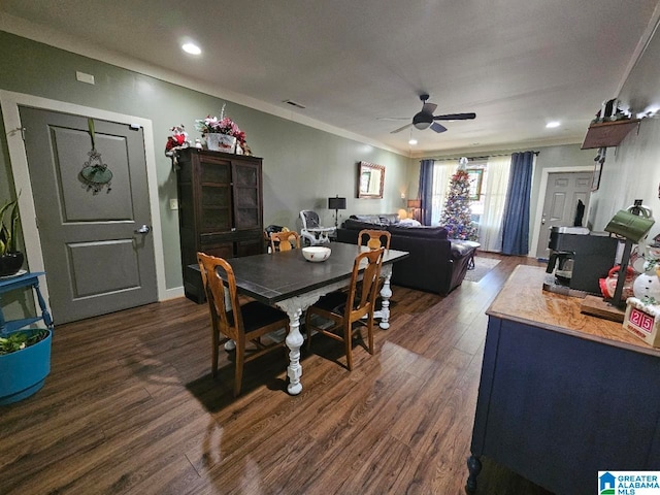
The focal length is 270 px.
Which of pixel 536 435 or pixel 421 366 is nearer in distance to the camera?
pixel 536 435

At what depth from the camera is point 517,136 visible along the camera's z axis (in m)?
5.70

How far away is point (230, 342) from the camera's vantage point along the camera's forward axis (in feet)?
7.36

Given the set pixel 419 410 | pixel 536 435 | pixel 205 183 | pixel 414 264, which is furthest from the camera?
pixel 414 264

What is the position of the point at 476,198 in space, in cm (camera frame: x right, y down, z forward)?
(374, -125, 685)

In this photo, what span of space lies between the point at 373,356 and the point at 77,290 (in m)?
2.96

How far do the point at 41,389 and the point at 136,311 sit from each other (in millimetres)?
1235

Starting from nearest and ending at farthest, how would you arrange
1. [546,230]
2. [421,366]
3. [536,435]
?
1. [536,435]
2. [421,366]
3. [546,230]

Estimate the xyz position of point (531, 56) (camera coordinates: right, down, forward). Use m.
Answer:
(1.93, -1.83, 2.57)

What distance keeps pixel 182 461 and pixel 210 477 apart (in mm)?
189

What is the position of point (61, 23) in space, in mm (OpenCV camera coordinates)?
(-2250, -1878, 2252)

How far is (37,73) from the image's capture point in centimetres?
232

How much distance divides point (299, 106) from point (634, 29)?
11.8ft

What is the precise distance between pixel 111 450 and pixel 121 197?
2428 mm

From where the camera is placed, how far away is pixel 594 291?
128 cm

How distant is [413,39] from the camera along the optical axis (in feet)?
7.68

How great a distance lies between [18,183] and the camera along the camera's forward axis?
2.31 metres

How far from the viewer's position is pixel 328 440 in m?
1.45

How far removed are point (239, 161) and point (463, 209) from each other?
18.5 ft

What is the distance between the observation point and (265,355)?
7.29 feet

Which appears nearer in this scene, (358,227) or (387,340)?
(387,340)

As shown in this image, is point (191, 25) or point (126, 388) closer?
point (126, 388)

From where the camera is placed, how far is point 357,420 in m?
1.59
